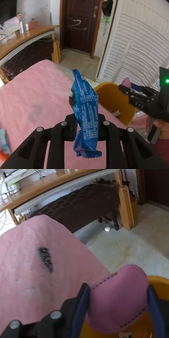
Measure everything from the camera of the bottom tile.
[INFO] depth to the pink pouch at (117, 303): 9.7 cm
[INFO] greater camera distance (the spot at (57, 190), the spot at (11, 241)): the spot at (57, 190)
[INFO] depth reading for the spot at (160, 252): 108.0 cm
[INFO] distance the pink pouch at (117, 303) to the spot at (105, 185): 142.2 cm
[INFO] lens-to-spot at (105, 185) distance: 131.4 cm
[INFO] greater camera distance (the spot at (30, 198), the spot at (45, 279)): the spot at (30, 198)
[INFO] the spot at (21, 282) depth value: 18.5 cm
